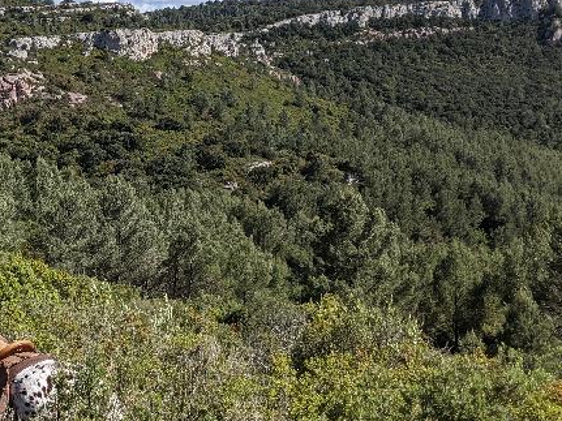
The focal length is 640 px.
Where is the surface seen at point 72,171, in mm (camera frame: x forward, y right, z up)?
(63651, -21550, 3994)

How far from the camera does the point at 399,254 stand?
43.8m

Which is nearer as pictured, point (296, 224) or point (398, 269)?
point (398, 269)

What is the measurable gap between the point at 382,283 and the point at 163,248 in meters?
15.0

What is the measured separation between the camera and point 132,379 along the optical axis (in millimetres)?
8097

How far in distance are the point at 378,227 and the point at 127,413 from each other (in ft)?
113

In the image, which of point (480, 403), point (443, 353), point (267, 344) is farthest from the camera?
point (267, 344)

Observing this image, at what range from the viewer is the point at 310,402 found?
31.5 feet

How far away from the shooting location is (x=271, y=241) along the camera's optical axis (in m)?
60.7

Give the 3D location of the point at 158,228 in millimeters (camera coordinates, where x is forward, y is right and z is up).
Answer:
(45862, -8940, -1351)

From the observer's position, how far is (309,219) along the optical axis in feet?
215

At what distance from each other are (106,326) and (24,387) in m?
2.23

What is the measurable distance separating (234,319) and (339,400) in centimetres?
2116

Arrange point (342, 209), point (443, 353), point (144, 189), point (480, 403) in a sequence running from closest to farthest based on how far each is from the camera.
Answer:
point (480, 403) < point (443, 353) < point (342, 209) < point (144, 189)

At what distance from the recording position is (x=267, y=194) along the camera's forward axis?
79.0m

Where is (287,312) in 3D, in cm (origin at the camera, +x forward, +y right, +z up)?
(2755, 16, -425)

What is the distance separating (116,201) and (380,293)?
1964 cm

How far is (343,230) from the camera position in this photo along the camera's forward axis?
134 feet

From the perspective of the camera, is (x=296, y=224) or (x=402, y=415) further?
(x=296, y=224)

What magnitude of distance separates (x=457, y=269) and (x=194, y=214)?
20.2 metres

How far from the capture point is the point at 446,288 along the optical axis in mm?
48368

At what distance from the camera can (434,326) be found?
48.2m

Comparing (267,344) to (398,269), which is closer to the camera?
(267,344)
